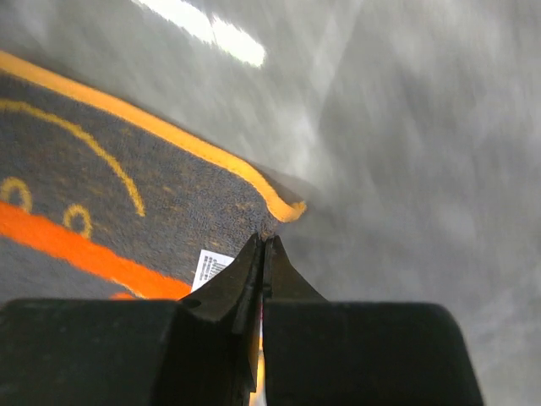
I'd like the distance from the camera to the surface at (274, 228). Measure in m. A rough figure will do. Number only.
0.15
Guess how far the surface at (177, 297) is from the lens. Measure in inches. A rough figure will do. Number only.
6
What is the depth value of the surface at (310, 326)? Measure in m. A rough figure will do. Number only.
0.03
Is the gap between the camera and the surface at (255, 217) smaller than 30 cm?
yep
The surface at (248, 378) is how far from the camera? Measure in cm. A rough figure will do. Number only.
7
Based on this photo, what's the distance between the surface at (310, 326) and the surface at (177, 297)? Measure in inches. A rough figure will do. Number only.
6
